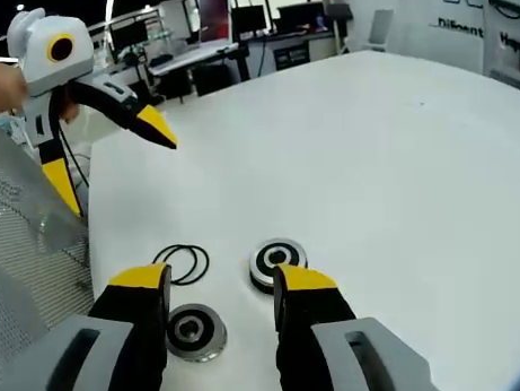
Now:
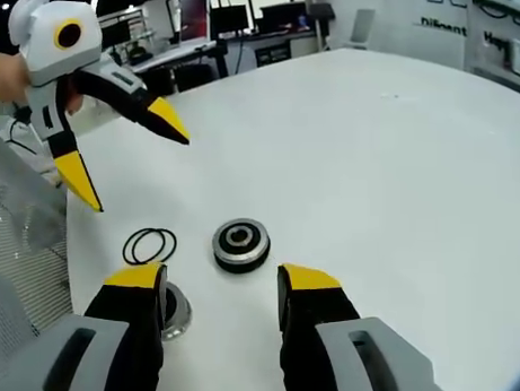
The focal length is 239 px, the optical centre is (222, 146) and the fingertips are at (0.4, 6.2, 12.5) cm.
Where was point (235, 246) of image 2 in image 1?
[265, 262]
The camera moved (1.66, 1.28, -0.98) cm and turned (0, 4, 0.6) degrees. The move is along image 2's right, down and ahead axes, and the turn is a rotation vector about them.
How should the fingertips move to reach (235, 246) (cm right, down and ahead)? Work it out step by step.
Same point in image 1: (265, 262)
Lens distortion: too large to triangulate
Estimated depth ≈ 15.9 cm
Right of the camera ≈ 0.9 cm
Down from the camera ≈ 7.1 cm
Offset = (right, down, depth) − fingertips = (0.9, 7.1, 15.9) − (0.4, 6.2, 12.5) = (0.5, 0.9, 3.4) cm
Between the fingers? no
